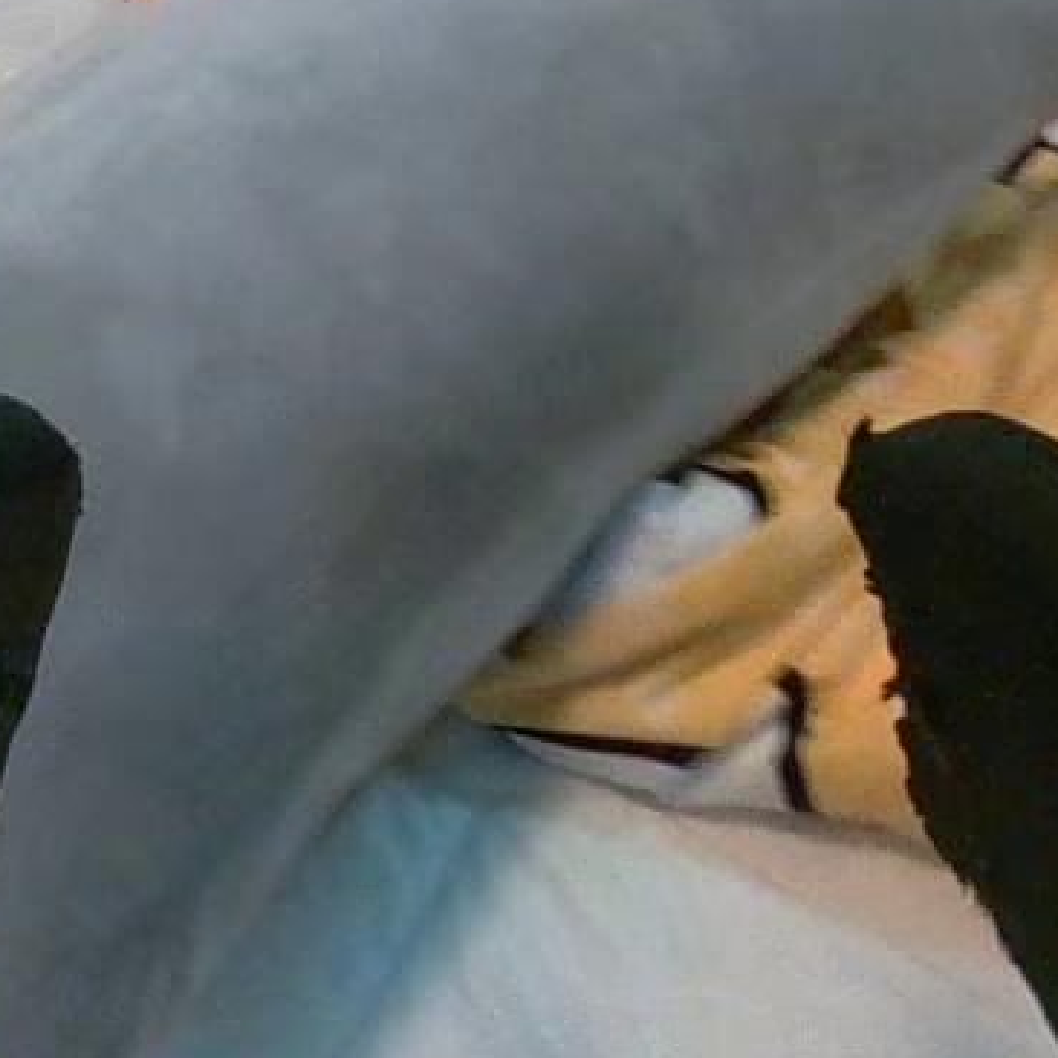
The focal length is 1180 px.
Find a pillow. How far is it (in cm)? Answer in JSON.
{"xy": [420, 221], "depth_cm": 20.0}
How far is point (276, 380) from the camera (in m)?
0.182
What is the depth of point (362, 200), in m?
0.199
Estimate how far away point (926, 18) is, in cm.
26.7
